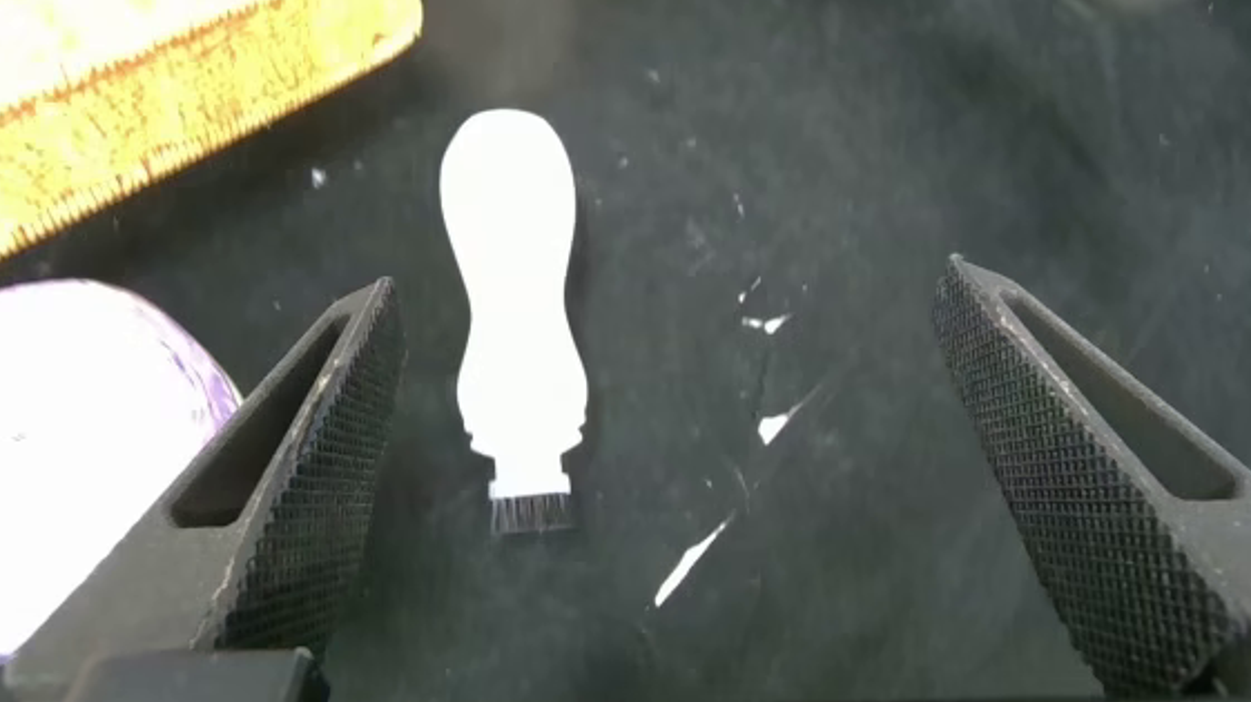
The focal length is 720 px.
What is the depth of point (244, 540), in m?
0.073
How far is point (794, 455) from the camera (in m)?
0.282
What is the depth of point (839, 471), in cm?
28.6
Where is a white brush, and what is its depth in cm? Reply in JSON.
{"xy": [507, 183], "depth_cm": 26.0}
